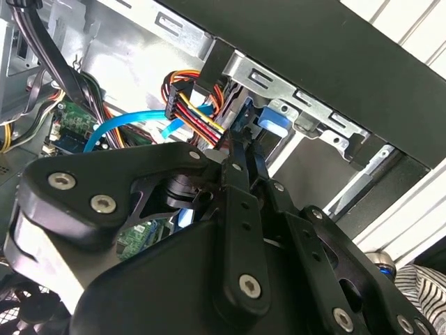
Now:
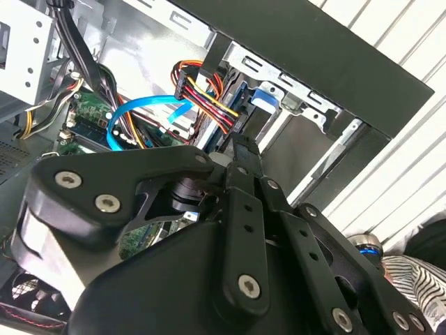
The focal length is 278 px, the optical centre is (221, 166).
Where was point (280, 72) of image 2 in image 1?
[295, 88]
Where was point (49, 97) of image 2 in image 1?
[24, 110]
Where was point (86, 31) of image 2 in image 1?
[66, 34]
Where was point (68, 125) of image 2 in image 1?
[51, 138]
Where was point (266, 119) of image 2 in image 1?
[275, 143]
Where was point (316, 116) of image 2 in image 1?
[336, 139]
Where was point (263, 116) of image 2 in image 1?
[272, 140]
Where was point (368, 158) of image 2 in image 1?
[400, 191]
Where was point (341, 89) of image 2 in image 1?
[371, 110]
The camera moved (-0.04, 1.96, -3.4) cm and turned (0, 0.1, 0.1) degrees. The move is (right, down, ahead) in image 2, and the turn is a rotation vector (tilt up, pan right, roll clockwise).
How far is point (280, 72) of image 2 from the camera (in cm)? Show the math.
In image 1: (295, 88)
Lens distortion: small
Corrected for the turn = (295, 88) rotated by (0, -0.1, -0.1) degrees = (294, 88)
Disparity in y = 88 - 72 = 16 px
Pixels from centre = 88 - 166 = -78 px
Depth = (focal length * move down - pixels from centre * move ahead) / disparity = (278 * 1.96 - (-78) * (-3.4)) / 16 = (544.88 - 265.2) / 16 = 279.68 / 16 = 17.5 cm
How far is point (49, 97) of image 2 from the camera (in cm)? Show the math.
In image 1: (24, 110)
Lens distortion: small
Corrected for the turn = (24, 110) rotated by (0, -0.1, -0.1) degrees = (23, 110)
Disparity in x = 23 - 49 = -26 px
Pixels from centre = 23 - 221 = -198 px
Depth = (focal length * move right - pixels from centre * move ahead) / disparity = (278 * (-0.04) - (-198) * (-3.4)) / (-26) = (-11.12 - 673.2) / (-26) = -684.32 / (-26) = 26.3 cm
